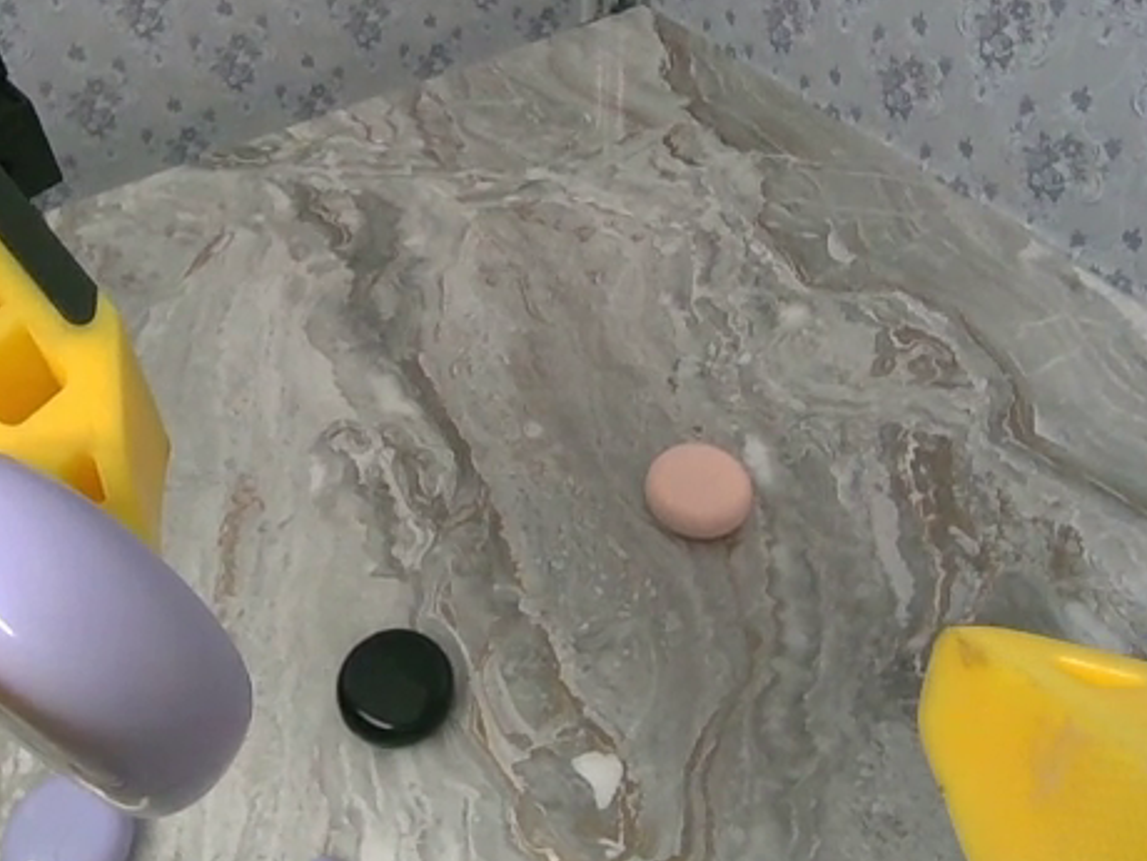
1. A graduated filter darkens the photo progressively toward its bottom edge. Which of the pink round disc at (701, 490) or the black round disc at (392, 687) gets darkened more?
the black round disc
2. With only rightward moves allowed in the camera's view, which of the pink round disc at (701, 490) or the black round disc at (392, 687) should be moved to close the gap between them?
the black round disc
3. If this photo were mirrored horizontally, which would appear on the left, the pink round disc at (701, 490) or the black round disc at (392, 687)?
the pink round disc
